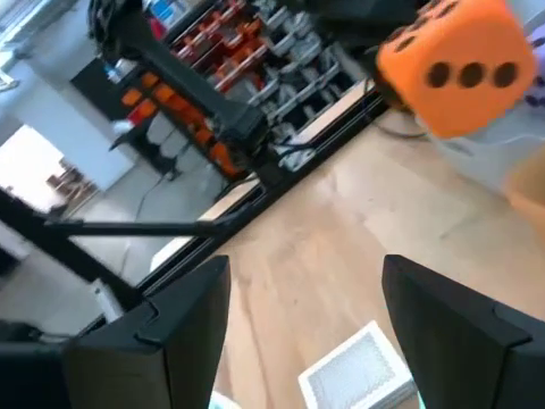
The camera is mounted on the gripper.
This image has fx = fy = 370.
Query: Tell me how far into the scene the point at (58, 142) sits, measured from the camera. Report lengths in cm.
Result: roughly 474.9 cm
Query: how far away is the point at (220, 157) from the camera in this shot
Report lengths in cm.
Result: roughly 269.3 cm
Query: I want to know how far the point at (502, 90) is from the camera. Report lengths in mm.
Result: roughly 248 mm
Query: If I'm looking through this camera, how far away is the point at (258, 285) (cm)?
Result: roughly 52.3 cm
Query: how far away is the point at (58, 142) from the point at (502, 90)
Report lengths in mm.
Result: roughly 5435 mm
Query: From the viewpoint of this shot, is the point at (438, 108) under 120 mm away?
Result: nope
